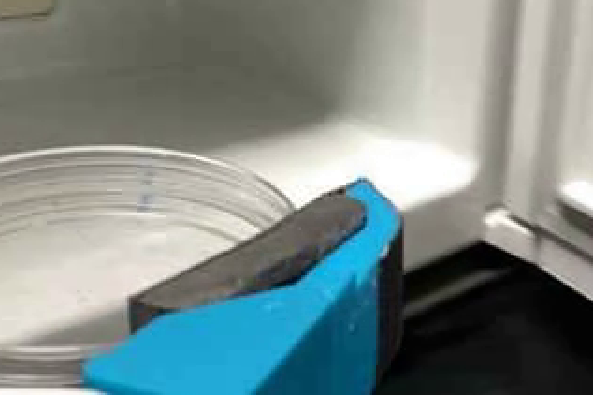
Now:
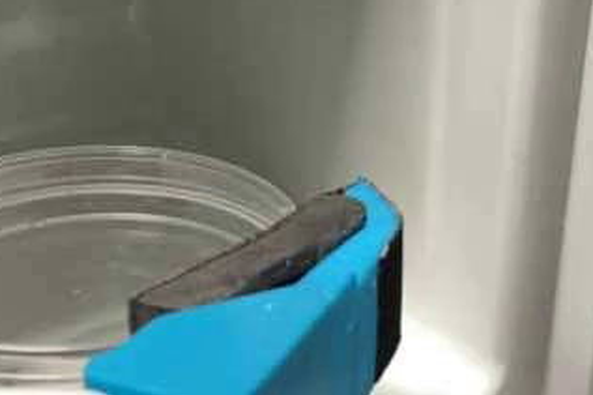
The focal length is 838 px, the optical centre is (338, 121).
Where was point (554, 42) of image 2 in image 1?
out of view
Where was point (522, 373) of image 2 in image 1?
[490, 166]
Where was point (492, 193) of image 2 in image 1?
[470, 40]
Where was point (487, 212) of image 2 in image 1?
[467, 54]
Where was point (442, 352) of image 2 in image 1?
[436, 159]
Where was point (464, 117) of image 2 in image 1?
out of view
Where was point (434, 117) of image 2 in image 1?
out of view
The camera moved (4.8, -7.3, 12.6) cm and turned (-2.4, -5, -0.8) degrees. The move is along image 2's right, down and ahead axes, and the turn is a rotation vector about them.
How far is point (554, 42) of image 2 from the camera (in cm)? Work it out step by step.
Same point in image 1: out of view, so can't triangulate
Depth by eye ≈ 22.3 cm
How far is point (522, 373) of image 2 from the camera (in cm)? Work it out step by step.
Same point in image 1: (490, 166)
Lens distortion: small
Without the rotation = (490, 166) rotated by (2.4, 5, 0.8) degrees = (566, 134)
Disparity in y = 134 − 373 = -239 px
Pixels from centre = 134 − 121 = 13 px
Depth = (focal length × move down − pixels from centre × move ahead) ÷ disparity = (838 × (-7.3) − 13 × 12.6) ÷ (-239) = (-6117.4 − 163.8) ÷ (-239) = -6281.2 ÷ (-239) = 26.3 cm
